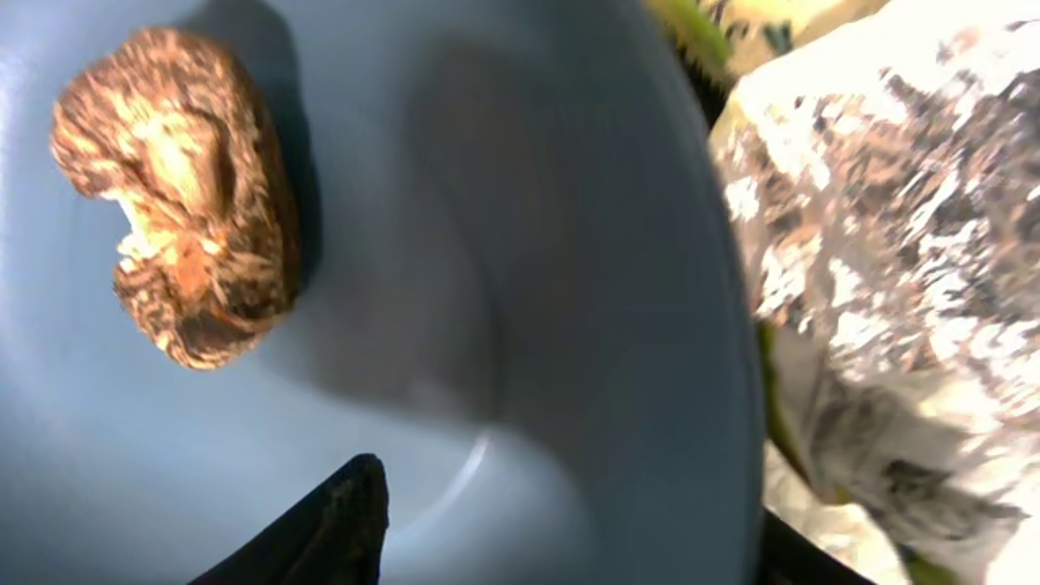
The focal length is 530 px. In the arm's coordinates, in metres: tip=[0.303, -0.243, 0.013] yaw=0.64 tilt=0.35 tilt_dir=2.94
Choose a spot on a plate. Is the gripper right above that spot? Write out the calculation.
Plate: at (486, 244)
Spot straight below the gripper: (530, 456)
Offset right in the picture ≈ -0.010 m
Offset up in the picture ≈ 0.041 m
Picture right, in the arm's axes = (cos(yaw), sin(yaw)) = (cos(0.64), sin(0.64)) = (0.802, 0.597)
Picture up, in the arm's axes = (-sin(yaw), cos(yaw)) = (-0.597, 0.802)
Move = offset right × picture right + offset up × picture up = -0.010 × (0.802, 0.597) + 0.041 × (-0.597, 0.802) = (-0.032, 0.027) m
New position = tip + move = (0.303, -0.243) + (-0.032, 0.027) = (0.271, -0.216) m
Length of the move = √((-0.032)² + 0.027²) = 0.042 m
Lined up (within 0.02 m)? 0.042 ≥ 0.02, so no
